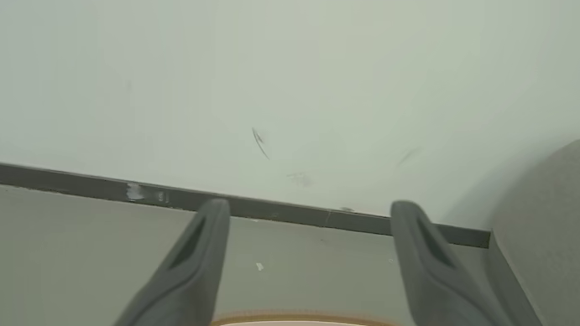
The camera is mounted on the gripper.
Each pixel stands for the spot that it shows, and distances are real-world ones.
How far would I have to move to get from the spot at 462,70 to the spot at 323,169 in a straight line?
27.7 cm

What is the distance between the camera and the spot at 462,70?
61.0 cm

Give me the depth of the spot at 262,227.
77.3 cm

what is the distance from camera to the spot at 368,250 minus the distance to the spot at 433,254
69.4 cm

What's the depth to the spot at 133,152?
70.0 cm

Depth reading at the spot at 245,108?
65.4 cm

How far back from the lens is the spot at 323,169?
72.5 cm

